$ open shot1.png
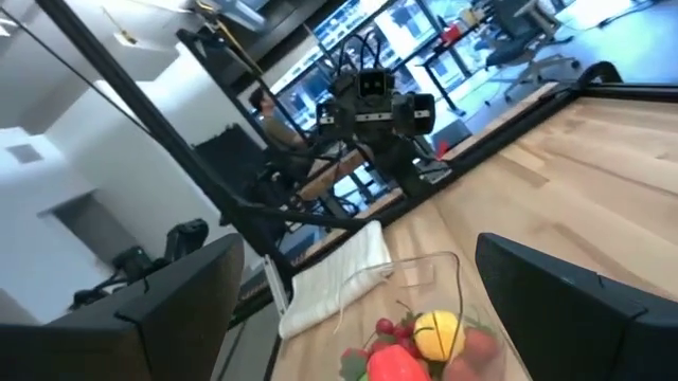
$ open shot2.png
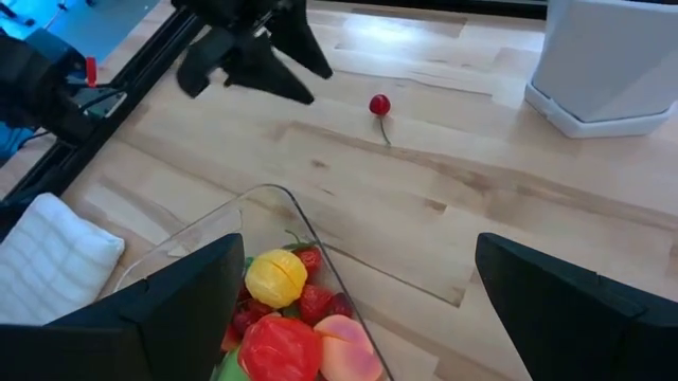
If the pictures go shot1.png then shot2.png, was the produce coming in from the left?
no
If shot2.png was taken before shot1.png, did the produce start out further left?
yes
